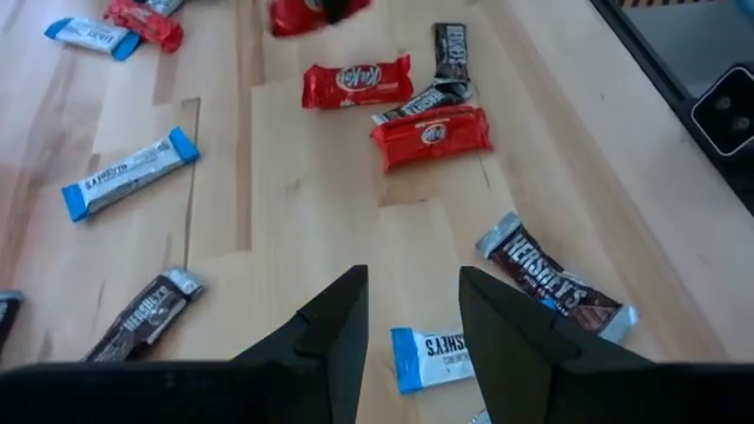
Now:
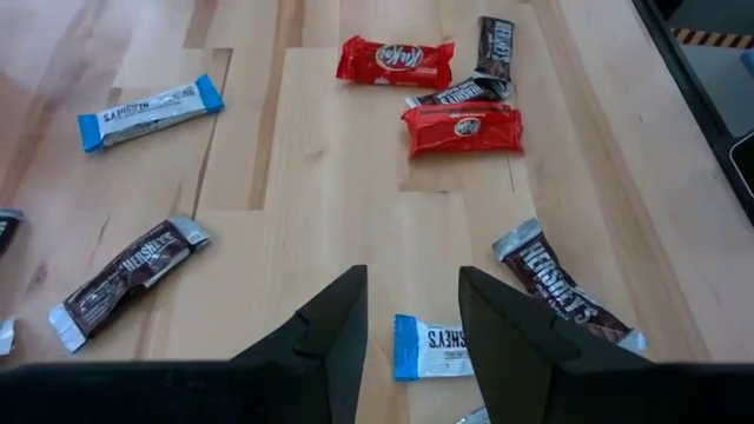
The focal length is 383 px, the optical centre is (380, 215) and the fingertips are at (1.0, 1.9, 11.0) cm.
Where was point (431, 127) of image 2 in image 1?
[400, 140]
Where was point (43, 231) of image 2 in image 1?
[43, 306]
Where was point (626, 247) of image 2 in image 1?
[606, 224]
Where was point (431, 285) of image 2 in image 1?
[423, 294]
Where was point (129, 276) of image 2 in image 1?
[131, 336]
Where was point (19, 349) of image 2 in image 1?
out of view
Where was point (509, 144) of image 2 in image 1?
[477, 143]
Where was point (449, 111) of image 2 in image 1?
[414, 122]
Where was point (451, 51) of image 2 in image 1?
[408, 63]
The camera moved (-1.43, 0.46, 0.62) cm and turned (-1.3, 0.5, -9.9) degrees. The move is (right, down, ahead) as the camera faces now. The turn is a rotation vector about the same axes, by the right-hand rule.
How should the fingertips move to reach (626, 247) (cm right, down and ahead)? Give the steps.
In image 1: (606, 224)
Lens distortion: small
Corrected for the turn = (606, 224) rotated by (1.3, -0.5, 9.9) degrees = (597, 254)
Disparity in x = 597 - 626 = -29 px
Pixels from centre = 597 - 380 = 217 px
Depth = (focal length · move right - pixels from centre · move ahead) / disparity = (383 · (-1.43) - 217 · 0.62) / (-29) = (-547.69 - 134.54) / (-29) = -682.23 / (-29) = 23.5 cm
Right of the camera = (x - centre x) · depth / focal length = (626 - 380) · 23.5 / 383 = 15.1 cm
Down from the camera = (y - centre y) · depth / focal length = (247 - 215) · 23.5 / 383 = 2.0 cm
Offset = (right, down, depth) - fingertips = (15.1, 2.0, 23.5) - (1.0, 1.9, 11.0) = (14.1, 0.1, 12.5) cm
Between the fingers? no
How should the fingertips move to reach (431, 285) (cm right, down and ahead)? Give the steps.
In image 1: (423, 294)
Lens distortion: small
Corrected for the turn = (423, 294) rotated by (1.3, -0.5, 9.9) degrees = (406, 291)
Disparity in x = 406 - 431 = -25 px
Pixels from centre = 406 - 380 = 26 px
Depth = (focal length · move right - pixels from centre · move ahead) / disparity = (383 · (-1.43) - 26 · 0.62) / (-25) = (-547.69 - 16.12) / (-25) = -563.81 / (-25) = 22.6 cm
Right of the camera = (x - centre x) · depth / focal length = (431 - 380) · 22.6 / 383 = 3.0 cm
Down from the camera = (y - centre y) · depth / focal length = (285 - 215) · 22.6 / 383 = 4.1 cm
Offset = (right, down, depth) - fingertips = (3.0, 4.1, 22.6) - (1.0, 1.9, 11.0) = (2.0, 2.2, 11.6) cm
Between the fingers? no
